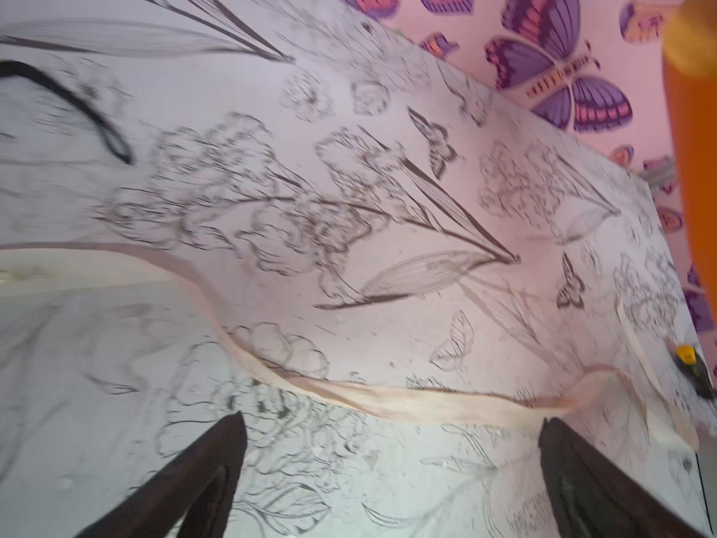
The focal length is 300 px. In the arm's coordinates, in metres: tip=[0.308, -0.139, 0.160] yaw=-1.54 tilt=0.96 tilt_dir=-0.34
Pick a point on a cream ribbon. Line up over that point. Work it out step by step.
Cream ribbon: pixel (50, 277)
Going straight down, the gripper lands at: (289, 418)
Error right in the image ≈ -0.150 m
Error up in the image ≈ 0.076 m
Image right, in the arm's axes = (cos(yaw), sin(yaw)) = (cos(-1.54), sin(-1.54)) = (0.031, -1.000)
Image up, in the arm's axes = (-sin(yaw), cos(yaw)) = (1.000, 0.031)
Move = error right × image right + error up × image up = -0.150 × (0.031, -1.000) + 0.076 × (1.000, 0.031) = (0.071, 0.152) m
Target = tip + move = (0.308, -0.139) + (0.071, 0.152) = (0.379, 0.013) m
Distance to move = √(0.071² + 0.152²) = 0.168 m
Lined up to begin with (within 0.02 m)? 0.168 ≥ 0.02, so no
